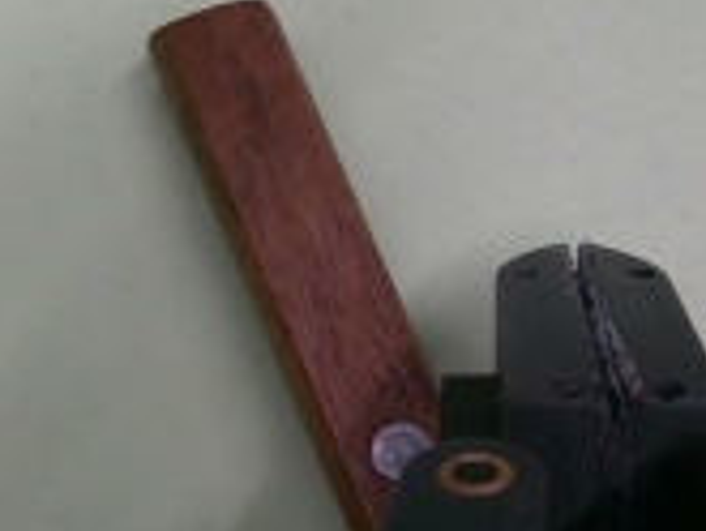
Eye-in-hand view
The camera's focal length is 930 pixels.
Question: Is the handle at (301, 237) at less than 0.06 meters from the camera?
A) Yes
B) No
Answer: B

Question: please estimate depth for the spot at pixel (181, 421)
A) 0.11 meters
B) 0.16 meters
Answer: A

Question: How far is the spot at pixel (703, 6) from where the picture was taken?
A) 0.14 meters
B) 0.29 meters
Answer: A

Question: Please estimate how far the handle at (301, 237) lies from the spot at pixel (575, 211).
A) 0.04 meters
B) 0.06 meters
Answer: A

